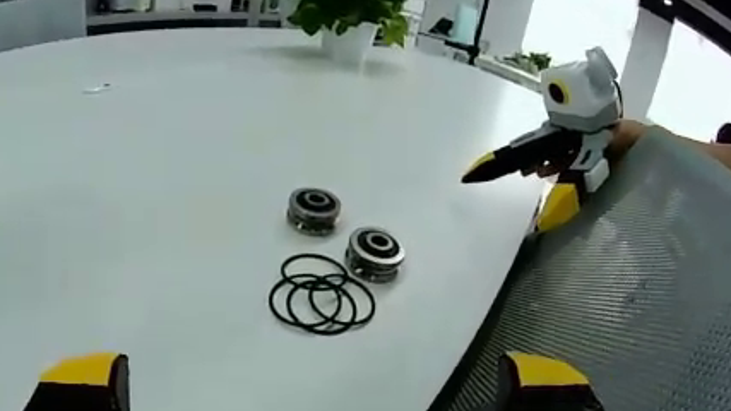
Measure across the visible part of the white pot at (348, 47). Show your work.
True size ~ 13.6 cm
Edges: (322, 45), (372, 45)
Size in pixels = 372 - 322 = 50 px
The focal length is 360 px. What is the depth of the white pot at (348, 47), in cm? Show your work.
Depth = focal length * true size / size in pixels = 360 * 13.6 / 50 = 97.9 cm
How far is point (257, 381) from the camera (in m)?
0.17
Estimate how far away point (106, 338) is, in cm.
16.0
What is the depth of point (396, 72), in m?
0.99
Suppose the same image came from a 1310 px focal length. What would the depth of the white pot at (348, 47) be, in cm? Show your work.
Depth = focal length * true size / size in pixels = 1310 * 13.6 / 50 = 356.3 cm
